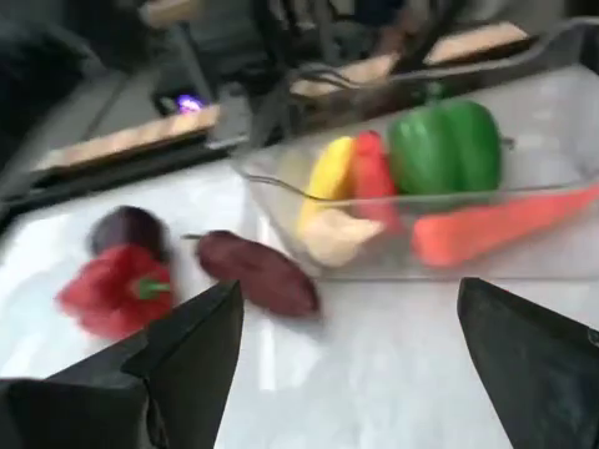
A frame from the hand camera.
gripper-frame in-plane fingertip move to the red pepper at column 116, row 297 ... 14.9 cm to the left, 8.7 cm down
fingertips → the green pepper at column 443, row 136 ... 16.2 cm
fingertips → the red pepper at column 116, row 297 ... 23.1 cm
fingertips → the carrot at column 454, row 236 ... 16.0 cm
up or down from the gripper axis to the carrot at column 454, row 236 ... down
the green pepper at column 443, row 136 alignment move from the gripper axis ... 6.6 cm to the right, 2.5 cm up
